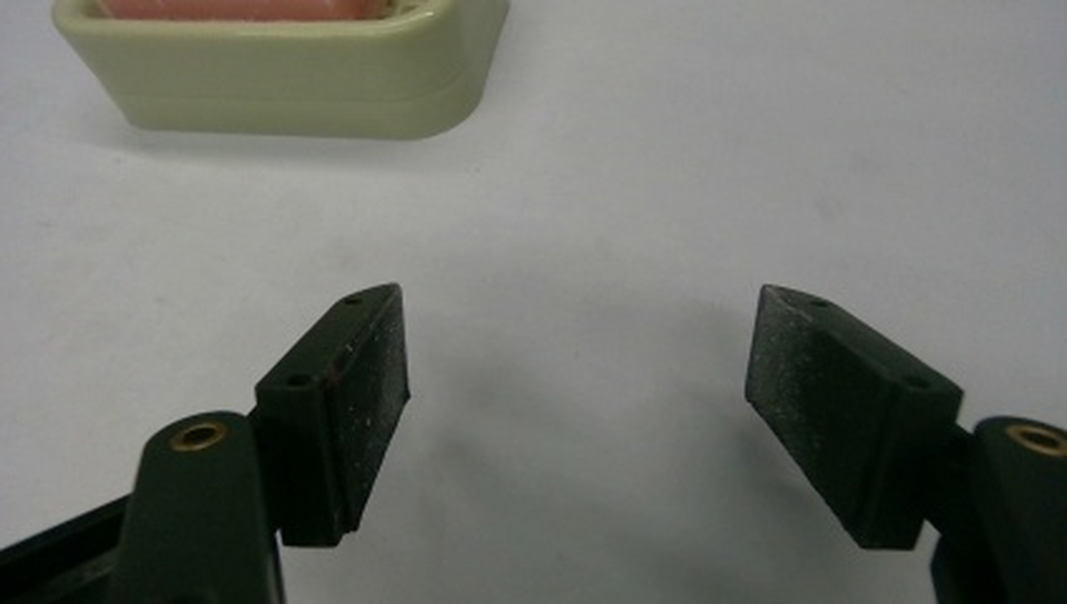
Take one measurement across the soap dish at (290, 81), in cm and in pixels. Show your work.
True size: about 11.5 cm
Edges: (94, 70), (486, 70)
Size in the image = 486 - 94 = 392 px
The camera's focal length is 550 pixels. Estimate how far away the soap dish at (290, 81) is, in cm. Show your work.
Distance = focal length * true size / size in the image = 550 * 11.5 / 392 = 16.1 cm
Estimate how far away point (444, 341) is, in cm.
12.6
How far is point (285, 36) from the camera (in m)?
0.14
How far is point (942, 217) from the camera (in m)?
0.13
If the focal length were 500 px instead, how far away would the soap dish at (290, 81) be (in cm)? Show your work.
Distance = focal length * true size / size in the image = 500 * 11.5 / 392 = 14.7 cm
